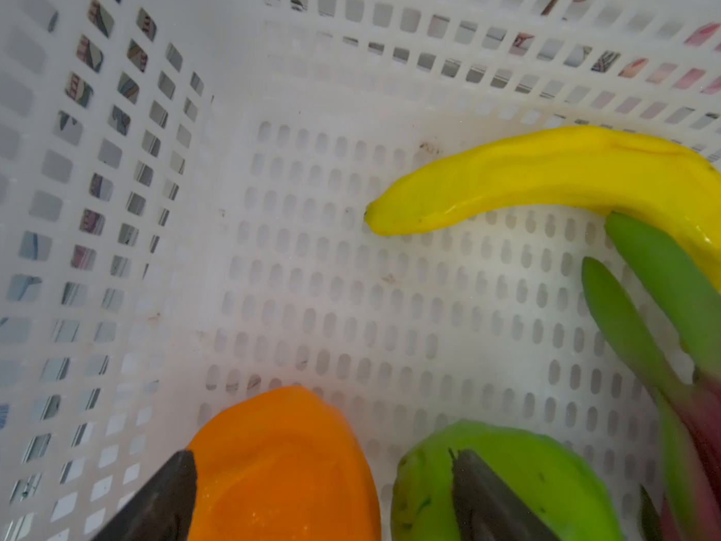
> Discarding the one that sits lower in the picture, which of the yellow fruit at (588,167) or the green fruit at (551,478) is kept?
The yellow fruit.
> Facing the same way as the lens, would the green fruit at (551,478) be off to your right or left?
Right.
